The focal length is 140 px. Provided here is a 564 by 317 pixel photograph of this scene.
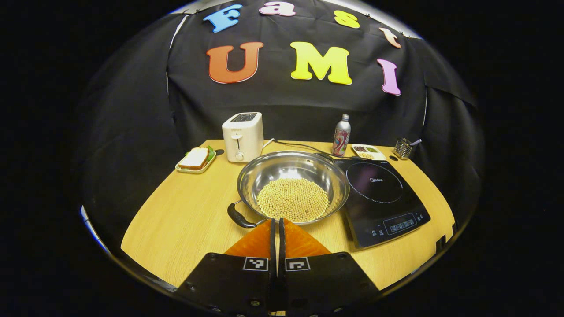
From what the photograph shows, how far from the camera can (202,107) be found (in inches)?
23.78

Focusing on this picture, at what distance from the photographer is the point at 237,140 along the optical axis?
412 millimetres

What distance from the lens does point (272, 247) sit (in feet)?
0.298

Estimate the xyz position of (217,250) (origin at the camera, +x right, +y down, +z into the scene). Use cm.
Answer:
(-12.1, 19.2, 19.7)

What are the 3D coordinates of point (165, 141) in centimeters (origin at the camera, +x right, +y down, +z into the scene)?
(-59.6, -11.4, 54.0)

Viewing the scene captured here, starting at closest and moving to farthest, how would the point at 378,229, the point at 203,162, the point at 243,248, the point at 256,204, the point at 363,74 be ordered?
1. the point at 243,248
2. the point at 378,229
3. the point at 256,204
4. the point at 203,162
5. the point at 363,74

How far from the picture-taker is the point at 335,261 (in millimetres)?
61

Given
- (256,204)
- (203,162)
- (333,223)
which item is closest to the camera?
(333,223)

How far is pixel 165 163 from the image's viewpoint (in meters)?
0.551

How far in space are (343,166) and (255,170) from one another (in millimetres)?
255

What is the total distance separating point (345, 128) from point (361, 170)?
0.189 meters

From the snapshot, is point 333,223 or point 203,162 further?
point 203,162

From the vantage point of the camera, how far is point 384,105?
60.2 cm

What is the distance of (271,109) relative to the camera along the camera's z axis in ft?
2.190

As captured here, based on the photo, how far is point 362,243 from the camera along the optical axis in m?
0.176

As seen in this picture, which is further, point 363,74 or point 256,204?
point 363,74

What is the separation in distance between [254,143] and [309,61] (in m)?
0.565

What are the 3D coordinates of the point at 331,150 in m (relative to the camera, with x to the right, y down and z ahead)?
(0.214, -0.051, 0.572)

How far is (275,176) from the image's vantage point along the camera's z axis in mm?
384

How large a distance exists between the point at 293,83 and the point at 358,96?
36.7 centimetres

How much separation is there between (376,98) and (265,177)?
0.777 m

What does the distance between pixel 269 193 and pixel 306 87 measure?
60.2 centimetres
